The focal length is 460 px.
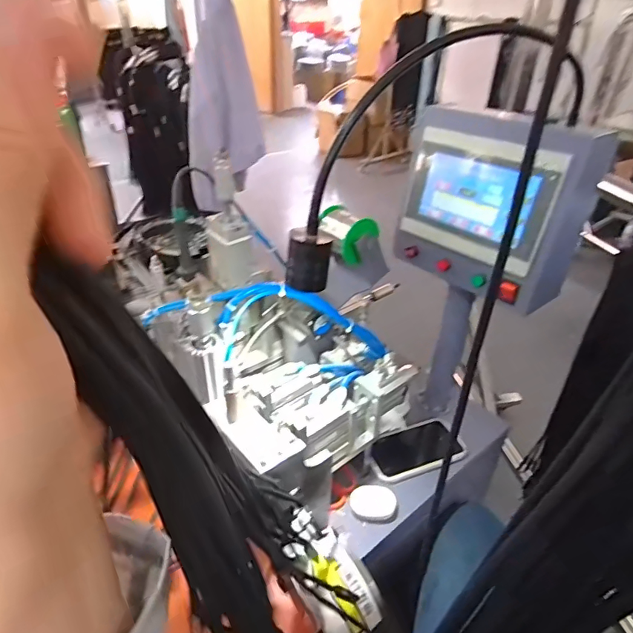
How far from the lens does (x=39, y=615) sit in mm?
111

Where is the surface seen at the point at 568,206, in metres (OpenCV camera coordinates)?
(0.288, -0.126, 0.530)

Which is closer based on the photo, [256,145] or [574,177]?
[574,177]

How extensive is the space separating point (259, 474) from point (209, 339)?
0.150m

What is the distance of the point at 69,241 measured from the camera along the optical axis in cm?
9.2

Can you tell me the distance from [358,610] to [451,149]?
1.806ft

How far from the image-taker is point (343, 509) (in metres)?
0.636

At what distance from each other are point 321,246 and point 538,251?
29.7 centimetres

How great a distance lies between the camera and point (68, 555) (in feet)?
0.388

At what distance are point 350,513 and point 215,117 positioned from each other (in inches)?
58.64

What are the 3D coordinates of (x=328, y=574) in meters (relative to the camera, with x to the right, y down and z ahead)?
(0.011, 0.241, 0.430)

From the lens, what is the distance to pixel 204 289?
24.31 inches

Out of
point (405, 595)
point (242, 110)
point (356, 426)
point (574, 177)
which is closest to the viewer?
point (574, 177)

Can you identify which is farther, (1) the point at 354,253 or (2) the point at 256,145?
(2) the point at 256,145

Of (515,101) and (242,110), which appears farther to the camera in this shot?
(242,110)

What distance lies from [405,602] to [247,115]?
1600 mm

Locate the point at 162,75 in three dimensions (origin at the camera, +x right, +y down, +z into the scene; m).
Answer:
(-0.657, -1.027, 1.962)

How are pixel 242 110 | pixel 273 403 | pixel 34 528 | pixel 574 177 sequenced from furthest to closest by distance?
1. pixel 242 110
2. pixel 273 403
3. pixel 574 177
4. pixel 34 528

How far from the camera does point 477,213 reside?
61.0 centimetres

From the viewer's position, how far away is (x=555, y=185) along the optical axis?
0.523 metres

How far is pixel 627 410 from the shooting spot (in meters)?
0.141

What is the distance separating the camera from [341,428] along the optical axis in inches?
23.52

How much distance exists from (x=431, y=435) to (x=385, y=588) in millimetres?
262
